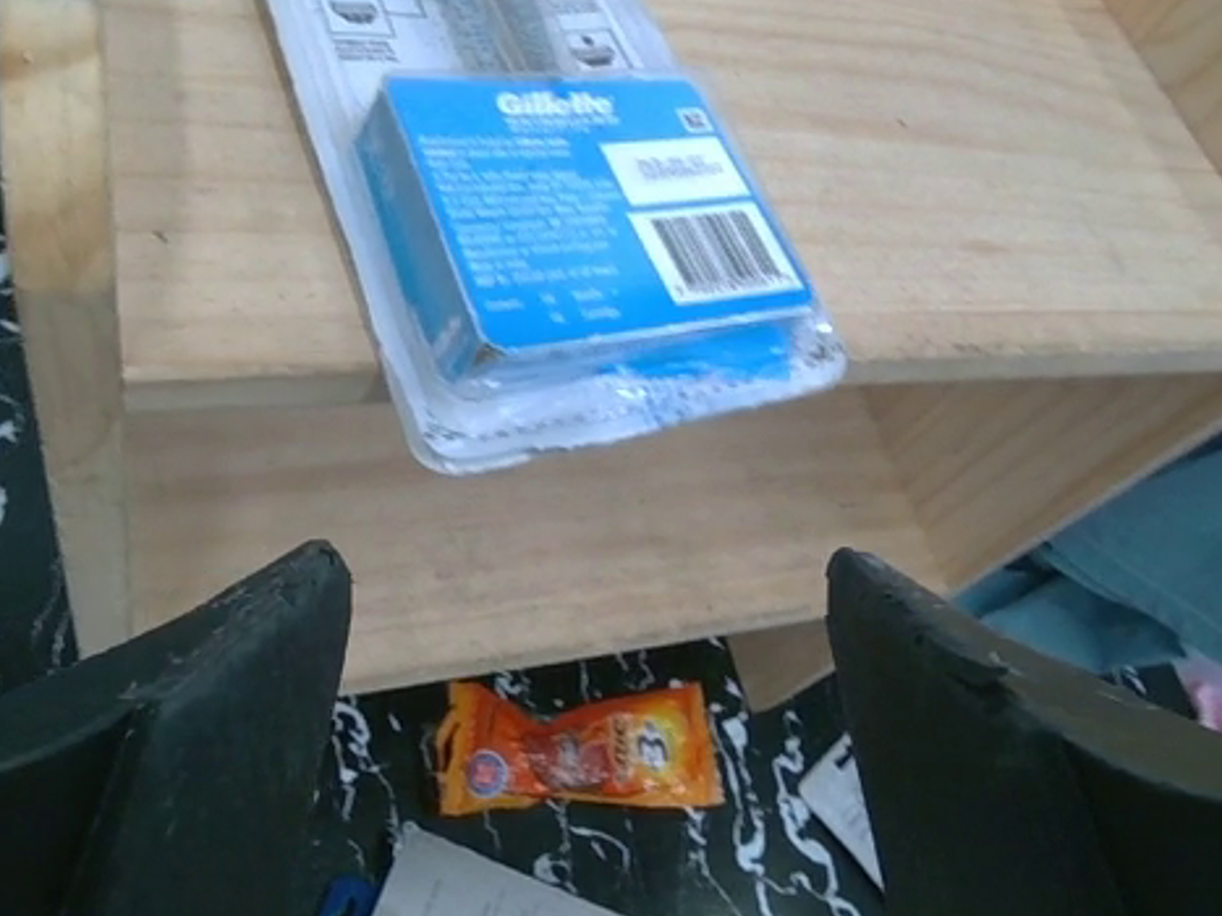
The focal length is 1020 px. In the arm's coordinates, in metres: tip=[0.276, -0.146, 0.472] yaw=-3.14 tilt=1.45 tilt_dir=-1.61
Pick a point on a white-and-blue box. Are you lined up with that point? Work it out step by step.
White-and-blue box: pixel (582, 218)
Going straight down, the gripper lands at: (514, 661)
Offset right in the picture: about 0.002 m
Offset up in the picture: about 0.087 m
Picture right, in the arm's axes = (cos(yaw), sin(yaw)) = (cos(-3.14), sin(-3.14)) = (-1.000, -0.002)
Picture up, in the arm's axes = (-sin(yaw), cos(yaw)) = (0.002, -1.000)
Move = offset right * picture right + offset up * picture up = 0.002 * (-1.000, -0.002) + 0.087 * (0.002, -1.000) = (-0.002, -0.087) m
New position = tip + move = (0.276, -0.146) + (-0.002, -0.087) = (0.274, -0.233) m
Length of the move = sqrt((-0.002)^2 + (-0.087)^2) = 0.087 m
Lined up (within 0.02 m)? 0.087 >= 0.02, so no
